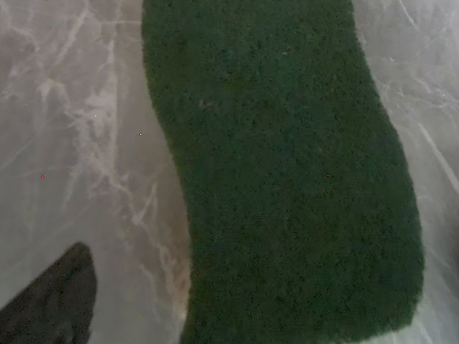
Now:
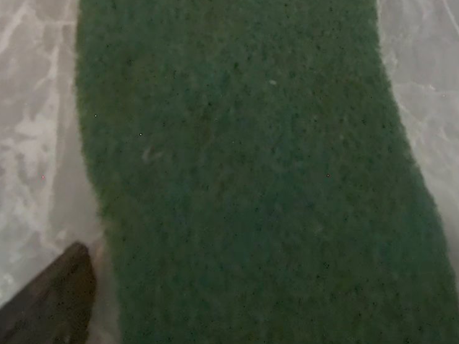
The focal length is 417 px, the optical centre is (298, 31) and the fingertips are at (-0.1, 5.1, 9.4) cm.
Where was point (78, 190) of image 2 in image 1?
[136, 143]
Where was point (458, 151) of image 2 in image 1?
[412, 104]
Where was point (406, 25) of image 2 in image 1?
[372, 15]
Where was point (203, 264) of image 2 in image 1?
[244, 174]
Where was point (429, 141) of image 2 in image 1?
[391, 98]
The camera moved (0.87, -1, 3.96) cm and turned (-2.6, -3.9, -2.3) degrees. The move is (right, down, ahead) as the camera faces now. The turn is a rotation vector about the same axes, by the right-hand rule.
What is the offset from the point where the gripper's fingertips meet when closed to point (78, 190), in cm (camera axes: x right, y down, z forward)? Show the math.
In image 1: (136, 143)
Lens distortion: small
Corrected for the turn = (136, 143) rotated by (2.6, 3.9, 2.3) degrees = (166, 115)
Disparity in x = 166 - 78 = 88 px
Pixels from centre = 166 - 298 = -132 px
Depth = (focal length × move right - pixels from centre × move ahead) / disparity = (417 × 0.87 - (-132) × 3.96) / 88 = (362.79 - (-522.72)) / 88 = 885.51 / 88 = 10.1 cm
Right of the camera ≈ -5.3 cm
Down from the camera ≈ 3.6 cm
From the fingertips = (right, down, depth) - fingertips = (-5.3, 3.6, 10.1) - (-0.1, 5.1, 9.4) = (-5.2, -1.5, 0.7) cm
Is that point where the fingertips would close? no
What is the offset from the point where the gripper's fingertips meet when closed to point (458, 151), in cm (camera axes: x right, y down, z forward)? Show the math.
In image 1: (412, 104)
Lens distortion: small
Corrected for the turn = (412, 104) rotated by (2.6, 3.9, 2.3) degrees = (439, 91)
Disparity in y = 91 - 151 = -60 px
Pixels from centre = 91 - 31 = 60 px
Depth = (focal length × move down - pixels from centre × move ahead) / disparity = (417 × (-1) - 60 × 3.96) / (-60) = (-417 - 237.6) / (-60) = -654.6 / (-60) = 10.9 cm
Right of the camera = (x - centre x) × depth / focal length = (458 - 298) × 10.9 / 417 = 4.2 cm
Down from the camera = (y - centre y) × depth / focal length = (151 - 31) × 10.9 / 417 = 3.1 cm
From the fingertips = (right, down, depth) - fingertips = (4.2, 3.1, 10.9) - (-0.1, 5.1, 9.4) = (4.3, -2.0, 1.5) cm
Is that point where the fingertips would close? no
